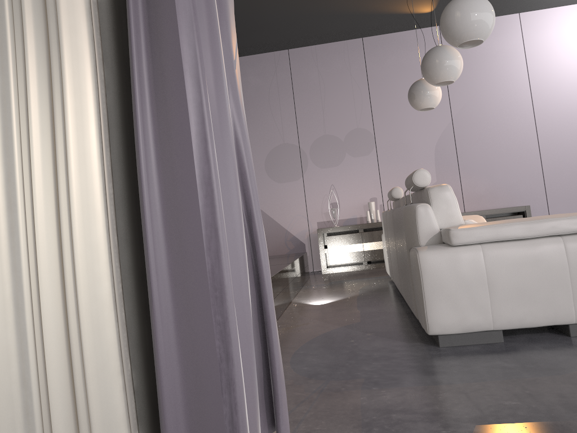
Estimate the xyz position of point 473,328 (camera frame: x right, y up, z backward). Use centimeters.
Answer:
(83, -61, -224)

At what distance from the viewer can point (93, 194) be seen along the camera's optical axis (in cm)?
86

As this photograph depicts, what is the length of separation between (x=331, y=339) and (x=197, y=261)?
1982 mm

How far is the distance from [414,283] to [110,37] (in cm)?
192

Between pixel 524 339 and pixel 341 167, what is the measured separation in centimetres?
444

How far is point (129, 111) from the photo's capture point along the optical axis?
3.43ft

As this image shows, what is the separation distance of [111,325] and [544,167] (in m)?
6.46

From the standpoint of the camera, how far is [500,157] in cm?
632

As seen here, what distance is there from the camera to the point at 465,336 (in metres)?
2.26

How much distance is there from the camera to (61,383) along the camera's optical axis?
73cm

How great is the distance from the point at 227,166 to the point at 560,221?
1780mm

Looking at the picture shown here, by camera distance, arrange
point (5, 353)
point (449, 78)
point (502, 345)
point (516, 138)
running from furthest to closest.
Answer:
point (516, 138) → point (449, 78) → point (502, 345) → point (5, 353)

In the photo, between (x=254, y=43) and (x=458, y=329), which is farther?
(x=254, y=43)

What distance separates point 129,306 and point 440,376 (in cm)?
136

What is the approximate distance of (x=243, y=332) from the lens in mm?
1006

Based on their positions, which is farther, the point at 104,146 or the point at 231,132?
the point at 231,132

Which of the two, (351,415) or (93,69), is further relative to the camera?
(351,415)

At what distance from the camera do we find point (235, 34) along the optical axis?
1.55 metres

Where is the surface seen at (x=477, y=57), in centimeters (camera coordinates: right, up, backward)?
(243, 173, -642)

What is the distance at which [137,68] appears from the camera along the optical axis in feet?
2.87

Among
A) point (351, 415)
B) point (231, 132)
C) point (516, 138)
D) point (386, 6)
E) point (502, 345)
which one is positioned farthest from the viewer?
point (516, 138)

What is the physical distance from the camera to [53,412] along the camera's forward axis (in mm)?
713

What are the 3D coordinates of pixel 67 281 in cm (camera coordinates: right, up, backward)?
(-35, -14, -79)
